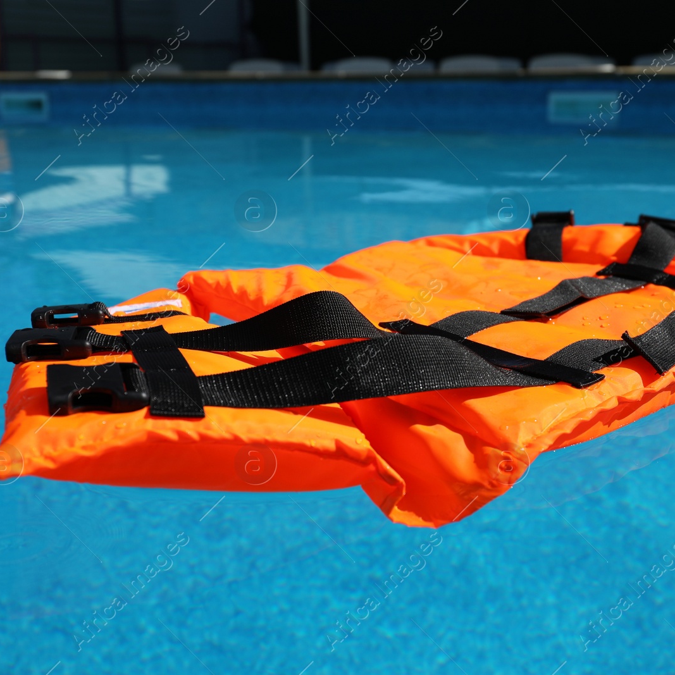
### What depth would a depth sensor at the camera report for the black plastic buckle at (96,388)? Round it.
32 in.

